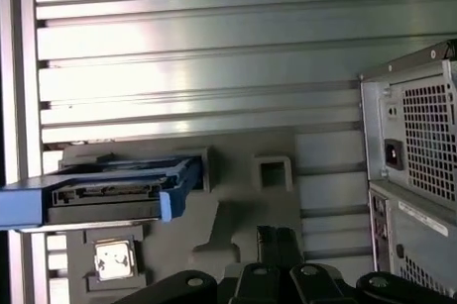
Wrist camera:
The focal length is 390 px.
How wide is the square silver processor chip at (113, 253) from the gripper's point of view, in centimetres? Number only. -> 3.5
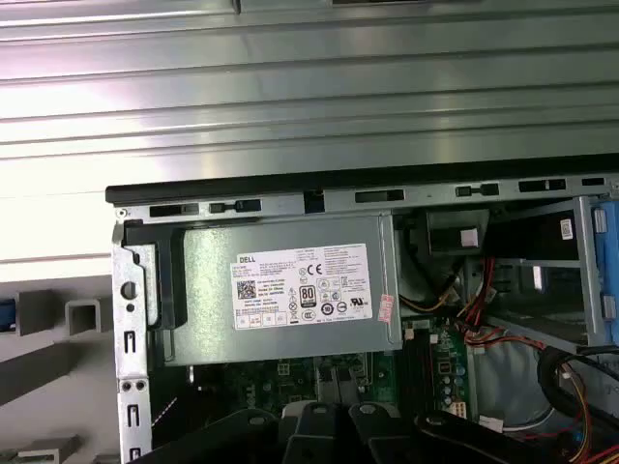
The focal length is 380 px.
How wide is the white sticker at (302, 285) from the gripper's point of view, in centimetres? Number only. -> 4.2
